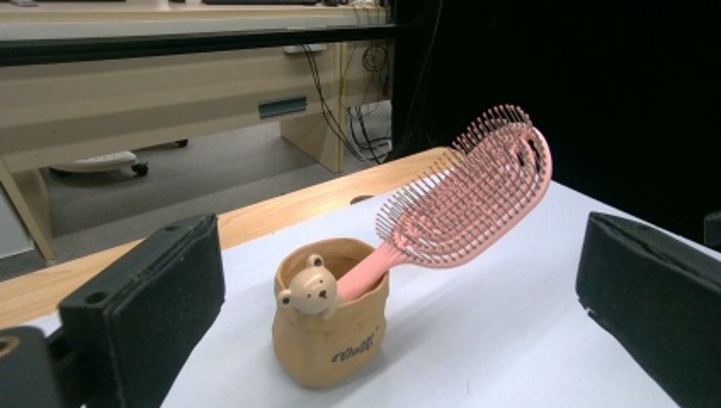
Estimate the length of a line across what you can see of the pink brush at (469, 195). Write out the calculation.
Actual size ~ 15.5 cm
Edge pixels: (362, 294), (539, 133)
Size in the image = sqrt((539 - 362)**2 + (294 - 133)**2) = 239 px
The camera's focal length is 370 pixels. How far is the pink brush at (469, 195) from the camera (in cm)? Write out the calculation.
Distance = focal length * actual size / size in the image = 370 * 15.5 / 239 = 24.0 cm
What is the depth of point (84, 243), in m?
1.327
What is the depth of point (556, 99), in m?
1.252
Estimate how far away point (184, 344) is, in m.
0.073
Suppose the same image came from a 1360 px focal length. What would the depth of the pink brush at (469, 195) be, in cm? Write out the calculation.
Distance = focal length * actual size / size in the image = 1360 * 15.5 / 239 = 88.2 cm
